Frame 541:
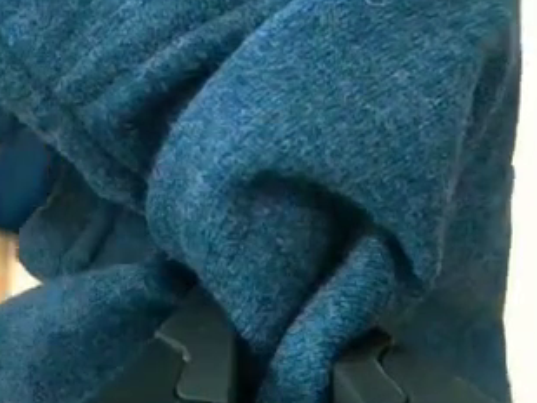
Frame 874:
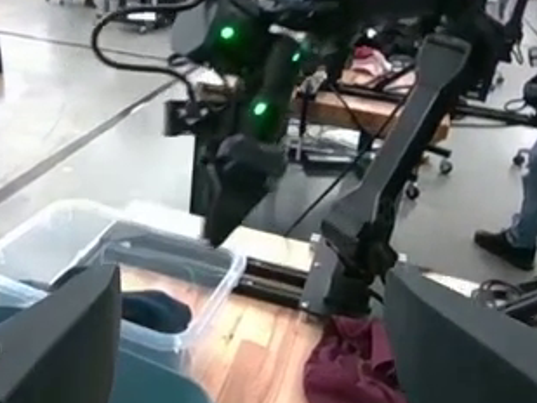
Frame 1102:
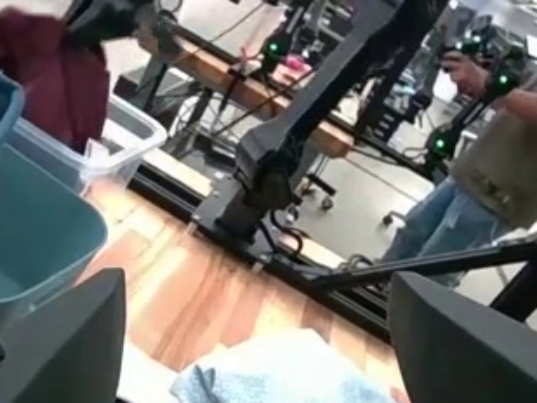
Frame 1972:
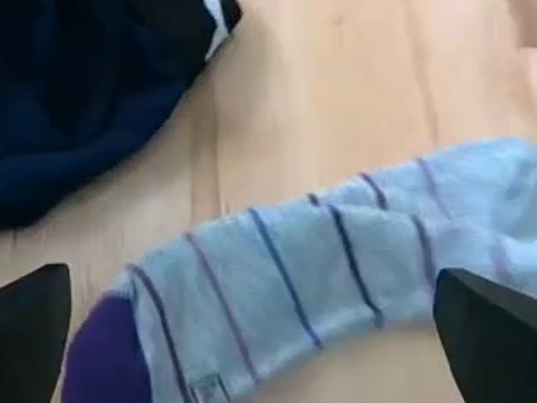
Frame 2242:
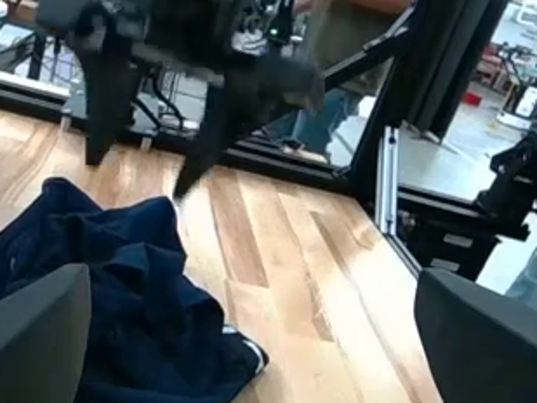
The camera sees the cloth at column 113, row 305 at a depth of 0.35m.
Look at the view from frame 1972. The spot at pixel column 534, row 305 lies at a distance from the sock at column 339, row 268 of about 0.12m.
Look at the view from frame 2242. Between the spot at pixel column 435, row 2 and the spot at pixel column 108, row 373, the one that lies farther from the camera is the spot at pixel column 435, row 2.
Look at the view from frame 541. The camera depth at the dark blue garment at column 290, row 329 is 0.08m.
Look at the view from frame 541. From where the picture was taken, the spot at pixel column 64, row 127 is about 0.10m away.
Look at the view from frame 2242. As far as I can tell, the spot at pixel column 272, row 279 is 0.57m from the camera.
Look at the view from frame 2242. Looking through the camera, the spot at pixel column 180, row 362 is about 0.37m away.
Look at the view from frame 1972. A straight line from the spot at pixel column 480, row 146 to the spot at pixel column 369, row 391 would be 0.11m long.
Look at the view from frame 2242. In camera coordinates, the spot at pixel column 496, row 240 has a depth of 1.02m.
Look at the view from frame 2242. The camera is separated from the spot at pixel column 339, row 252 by 0.69m.
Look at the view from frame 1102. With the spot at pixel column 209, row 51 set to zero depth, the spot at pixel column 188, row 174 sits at -1.28m.
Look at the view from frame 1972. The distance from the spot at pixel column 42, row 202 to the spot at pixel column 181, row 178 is 0.05m.
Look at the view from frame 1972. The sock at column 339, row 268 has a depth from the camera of 0.21m.
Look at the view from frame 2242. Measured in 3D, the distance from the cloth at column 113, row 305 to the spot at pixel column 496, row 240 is 0.82m.
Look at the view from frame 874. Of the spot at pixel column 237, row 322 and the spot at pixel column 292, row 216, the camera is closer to the spot at pixel column 237, row 322.
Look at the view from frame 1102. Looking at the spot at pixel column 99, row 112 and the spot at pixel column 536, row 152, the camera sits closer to the spot at pixel column 99, row 112.
